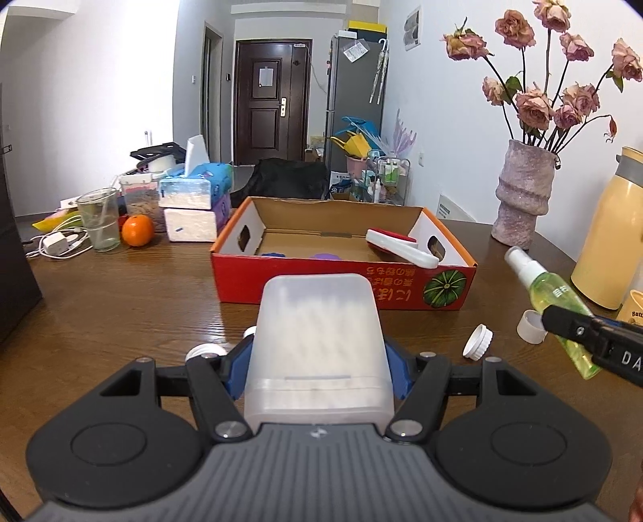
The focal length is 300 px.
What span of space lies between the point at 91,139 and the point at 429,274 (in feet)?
10.942

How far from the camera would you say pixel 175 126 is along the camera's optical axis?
2.357 metres

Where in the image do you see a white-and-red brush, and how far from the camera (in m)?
(402,247), 0.370 m

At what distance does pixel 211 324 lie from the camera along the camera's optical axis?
1.093ft

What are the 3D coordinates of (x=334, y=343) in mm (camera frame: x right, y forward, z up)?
(6, 108, -28)

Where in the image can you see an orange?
[138,230]

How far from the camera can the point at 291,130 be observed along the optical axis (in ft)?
14.324

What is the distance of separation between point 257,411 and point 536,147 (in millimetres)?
676

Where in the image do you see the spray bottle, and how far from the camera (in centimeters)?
[551,293], 17.2 centimeters

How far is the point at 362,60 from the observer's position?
2.454 meters

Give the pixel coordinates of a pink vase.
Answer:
(523,197)

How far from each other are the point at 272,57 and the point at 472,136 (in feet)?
12.867

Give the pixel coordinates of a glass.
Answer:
[99,225]

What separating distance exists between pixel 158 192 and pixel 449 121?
152.8 cm

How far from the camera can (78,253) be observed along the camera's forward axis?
1.472 ft

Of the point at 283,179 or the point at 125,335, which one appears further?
the point at 283,179

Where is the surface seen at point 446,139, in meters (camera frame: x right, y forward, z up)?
(0.703, 1.461, 0.718)

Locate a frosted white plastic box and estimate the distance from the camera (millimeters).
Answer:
(320, 341), 109 millimeters

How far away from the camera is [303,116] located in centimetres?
426.7

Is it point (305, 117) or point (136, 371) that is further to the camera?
point (305, 117)

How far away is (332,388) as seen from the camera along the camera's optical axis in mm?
93

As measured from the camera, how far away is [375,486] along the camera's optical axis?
4.3cm

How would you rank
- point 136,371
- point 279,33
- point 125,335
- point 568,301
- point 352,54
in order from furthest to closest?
1. point 279,33
2. point 352,54
3. point 125,335
4. point 568,301
5. point 136,371
